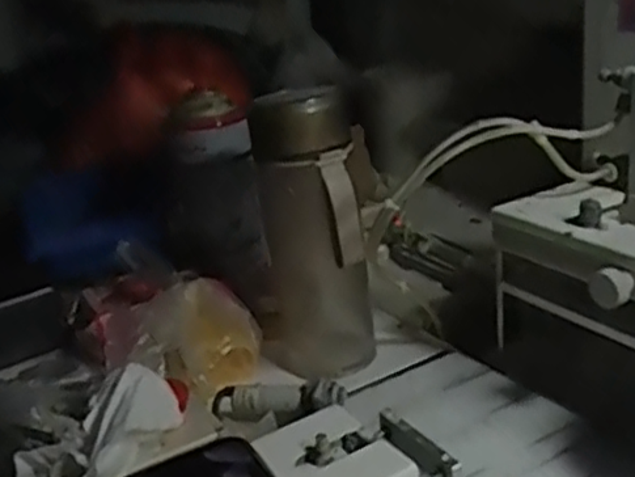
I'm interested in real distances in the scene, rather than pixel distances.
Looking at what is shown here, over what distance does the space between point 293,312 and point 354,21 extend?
0.804m

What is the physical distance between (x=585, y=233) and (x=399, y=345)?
0.199 meters

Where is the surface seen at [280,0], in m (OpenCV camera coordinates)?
(-0.049, -0.320, 1.088)

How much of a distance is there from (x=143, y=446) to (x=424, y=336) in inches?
9.82

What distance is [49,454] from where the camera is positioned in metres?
0.424

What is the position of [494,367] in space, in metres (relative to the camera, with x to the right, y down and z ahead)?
(0.115, 0.084, 0.527)

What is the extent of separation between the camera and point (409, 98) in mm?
910

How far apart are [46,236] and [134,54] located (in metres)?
0.204

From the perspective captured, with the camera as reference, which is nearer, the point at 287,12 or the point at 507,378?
the point at 507,378

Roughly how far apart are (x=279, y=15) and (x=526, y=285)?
0.699m

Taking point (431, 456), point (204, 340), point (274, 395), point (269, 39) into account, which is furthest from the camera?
point (269, 39)

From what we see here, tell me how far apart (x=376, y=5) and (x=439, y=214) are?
56.2 cm

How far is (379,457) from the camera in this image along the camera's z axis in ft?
1.284

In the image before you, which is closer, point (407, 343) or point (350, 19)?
point (407, 343)

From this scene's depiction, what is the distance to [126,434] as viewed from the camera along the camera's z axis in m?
0.406

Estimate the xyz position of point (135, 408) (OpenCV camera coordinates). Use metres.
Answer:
(-0.094, 0.087, 0.415)

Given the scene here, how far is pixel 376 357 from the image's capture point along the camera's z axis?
59.3 centimetres

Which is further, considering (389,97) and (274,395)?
(389,97)

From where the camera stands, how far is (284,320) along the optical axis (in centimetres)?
61.0

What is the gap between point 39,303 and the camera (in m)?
0.659

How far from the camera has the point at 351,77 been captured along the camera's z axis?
38.68 inches

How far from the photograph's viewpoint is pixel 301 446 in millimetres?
411

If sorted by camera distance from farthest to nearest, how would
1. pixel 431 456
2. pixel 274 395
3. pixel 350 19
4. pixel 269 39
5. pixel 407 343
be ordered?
pixel 350 19, pixel 269 39, pixel 407 343, pixel 274 395, pixel 431 456
